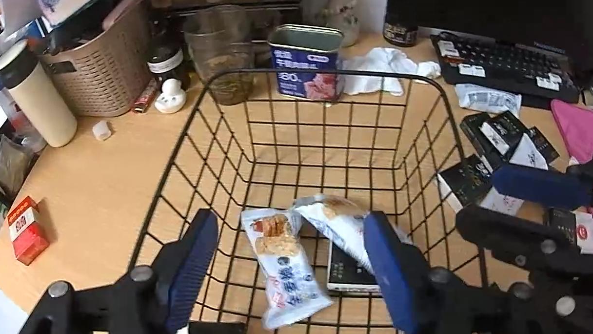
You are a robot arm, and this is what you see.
Does the width of the blue luncheon-meat can at (306, 50) exceed 2 inches? Answer yes or no. yes
left or right: which way does the blue luncheon-meat can at (306, 50) go to reach the woven basket at (111, 73)? left
Which is it in the photo: is the woven basket at (111, 73) to the left or to the right of the keyboard at (537, 76)? left
